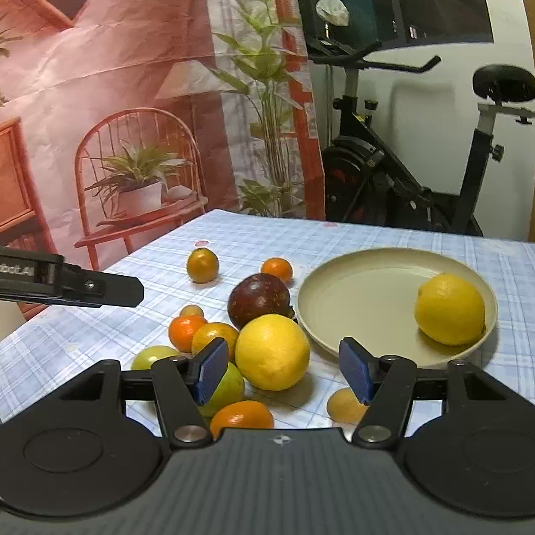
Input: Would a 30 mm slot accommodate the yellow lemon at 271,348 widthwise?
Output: No
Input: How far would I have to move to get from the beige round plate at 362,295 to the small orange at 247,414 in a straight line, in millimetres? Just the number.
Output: 188
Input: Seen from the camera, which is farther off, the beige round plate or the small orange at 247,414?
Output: beige round plate
